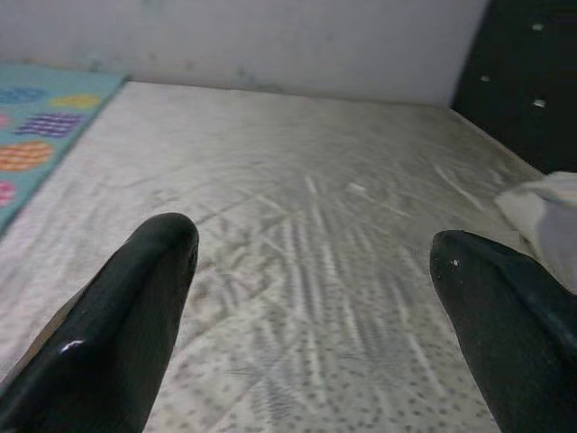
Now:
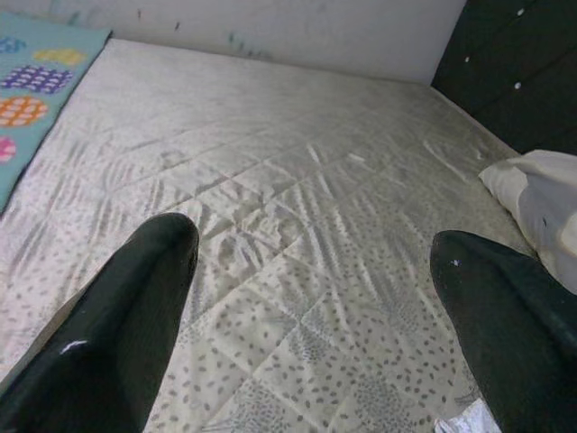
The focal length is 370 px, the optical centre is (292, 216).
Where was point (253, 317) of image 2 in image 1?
[216, 369]
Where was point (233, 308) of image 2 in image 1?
[197, 357]
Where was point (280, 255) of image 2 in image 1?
[258, 297]
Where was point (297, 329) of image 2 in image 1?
[261, 383]
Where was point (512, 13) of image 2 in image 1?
[529, 28]
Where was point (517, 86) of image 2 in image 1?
[537, 103]
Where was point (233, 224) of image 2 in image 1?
[213, 263]
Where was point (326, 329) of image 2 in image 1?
[295, 383]
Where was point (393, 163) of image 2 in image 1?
[398, 192]
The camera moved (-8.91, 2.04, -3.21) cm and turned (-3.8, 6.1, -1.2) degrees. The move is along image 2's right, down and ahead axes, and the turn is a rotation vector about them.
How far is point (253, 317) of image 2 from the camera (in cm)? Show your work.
Match in image 1: (216, 369)
Lens distortion: small
Without the rotation = (216, 369) rotated by (3.8, -6.1, 1.2) degrees = (173, 343)
Shift in x = 173 - 253 = -80 px
Pixels from centre = 173 - 292 = -119 px
Depth = (focal length * move right - pixels from centre * move ahead) / shift = (370 * (-8.91) - (-119) * (-3.21)) / (-80) = (-3296.7 - 381.99) / (-80) = -3678.69 / (-80) = 46.0 cm
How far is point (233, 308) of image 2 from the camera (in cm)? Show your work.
Match in image 1: (197, 357)
Lens distortion: small
Without the rotation = (197, 357) rotated by (3.8, -6.1, 1.2) degrees = (154, 331)
Shift in x = 154 - 233 = -79 px
Pixels from centre = 154 - 292 = -138 px
Depth = (focal length * move right - pixels from centre * move ahead) / shift = (370 * (-8.91) - (-138) * (-3.21)) / (-79) = (-3296.7 - 442.98) / (-79) = -3739.68 / (-79) = 47.3 cm
